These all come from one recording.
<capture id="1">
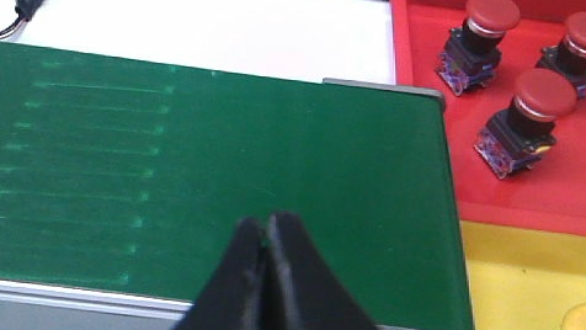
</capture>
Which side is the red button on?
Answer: right
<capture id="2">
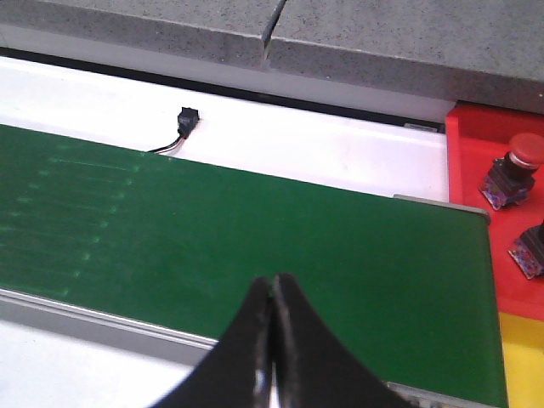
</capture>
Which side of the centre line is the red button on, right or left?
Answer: right
